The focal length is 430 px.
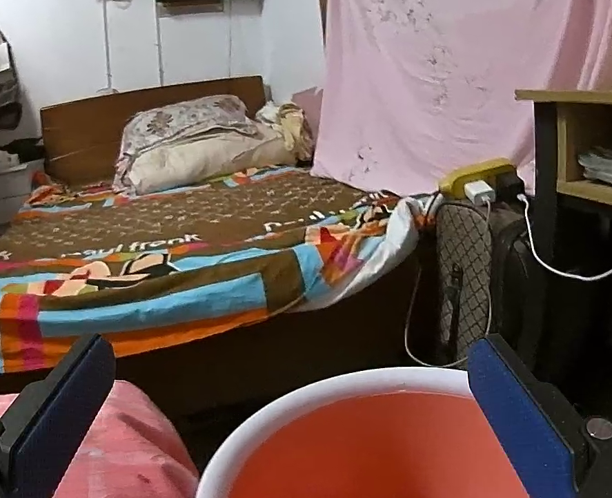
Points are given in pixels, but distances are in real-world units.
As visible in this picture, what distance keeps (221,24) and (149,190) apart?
1.326m

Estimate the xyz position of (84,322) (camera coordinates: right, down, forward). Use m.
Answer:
(-0.359, 0.126, 0.621)

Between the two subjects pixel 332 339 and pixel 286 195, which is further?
pixel 286 195

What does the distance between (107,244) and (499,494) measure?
3.753 feet

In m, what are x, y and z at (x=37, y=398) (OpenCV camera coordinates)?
(-0.058, 0.034, 0.075)

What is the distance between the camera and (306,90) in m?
2.172

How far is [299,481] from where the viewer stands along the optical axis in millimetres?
319

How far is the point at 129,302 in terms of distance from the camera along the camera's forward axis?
0.665 meters

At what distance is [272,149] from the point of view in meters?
2.135

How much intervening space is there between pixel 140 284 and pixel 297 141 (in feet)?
5.366

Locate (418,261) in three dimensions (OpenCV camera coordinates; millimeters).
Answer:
(225, 27, 831)

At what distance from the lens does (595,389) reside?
80.1 centimetres

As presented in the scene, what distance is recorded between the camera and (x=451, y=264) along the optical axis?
0.803 m

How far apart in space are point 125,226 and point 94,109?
1322 millimetres

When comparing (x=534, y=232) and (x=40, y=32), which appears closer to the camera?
(x=534, y=232)

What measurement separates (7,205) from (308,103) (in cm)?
171.0

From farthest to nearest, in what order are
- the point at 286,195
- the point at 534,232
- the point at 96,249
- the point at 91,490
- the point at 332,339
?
the point at 286,195 → the point at 96,249 → the point at 332,339 → the point at 534,232 → the point at 91,490

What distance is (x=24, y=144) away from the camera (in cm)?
204.6

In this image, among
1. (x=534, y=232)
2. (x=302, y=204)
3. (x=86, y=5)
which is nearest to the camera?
(x=534, y=232)

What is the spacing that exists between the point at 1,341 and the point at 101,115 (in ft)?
6.717

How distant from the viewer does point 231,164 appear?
2.036m

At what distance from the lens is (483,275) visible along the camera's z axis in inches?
28.63
